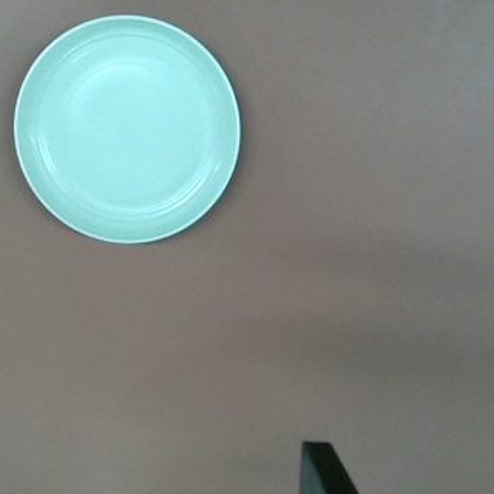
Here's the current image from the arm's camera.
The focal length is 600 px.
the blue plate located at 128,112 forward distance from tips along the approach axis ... 39.1 centimetres.
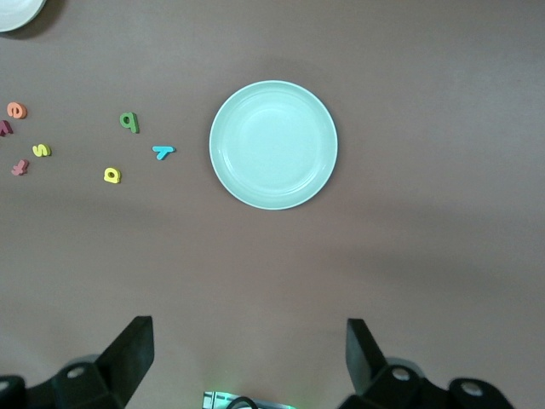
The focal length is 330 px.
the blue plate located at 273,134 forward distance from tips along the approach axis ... 37.9 centimetres.
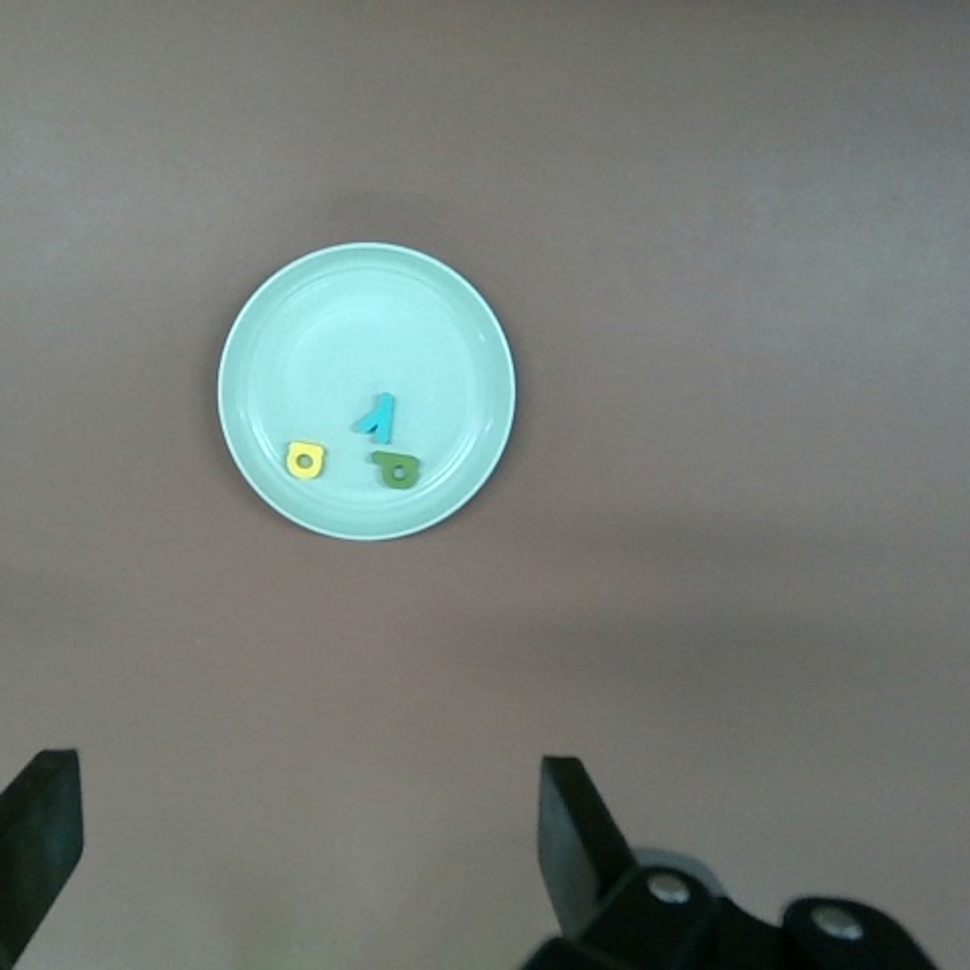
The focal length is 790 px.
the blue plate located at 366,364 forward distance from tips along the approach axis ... 39.0 centimetres.
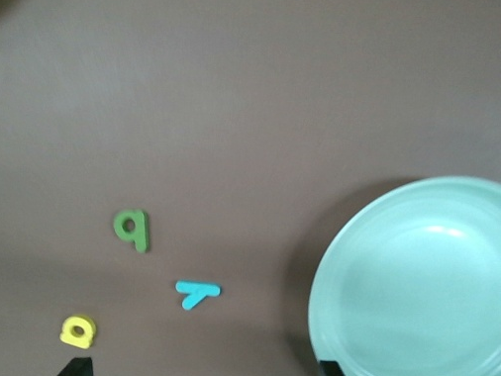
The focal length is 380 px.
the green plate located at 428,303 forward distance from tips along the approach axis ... 14.2 centimetres.
